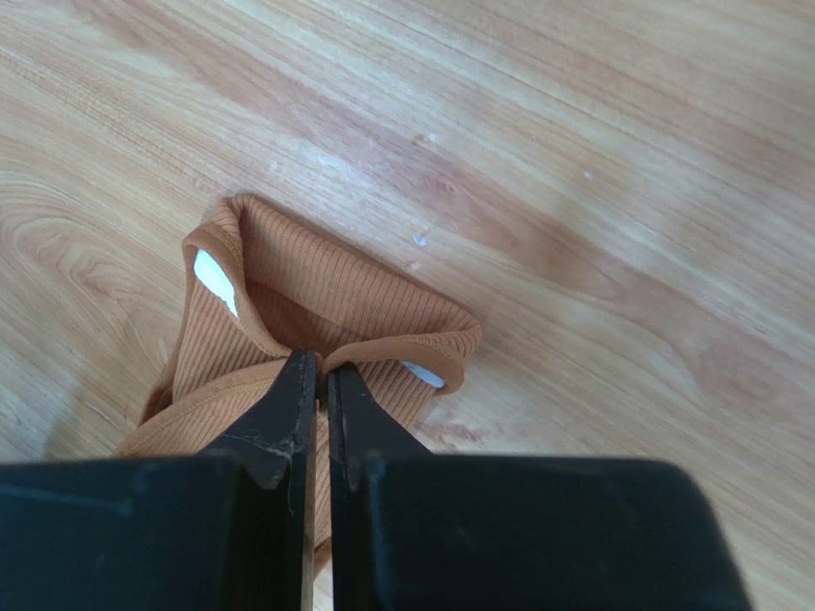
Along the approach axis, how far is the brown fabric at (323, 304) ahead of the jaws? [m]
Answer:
0.022 metres.
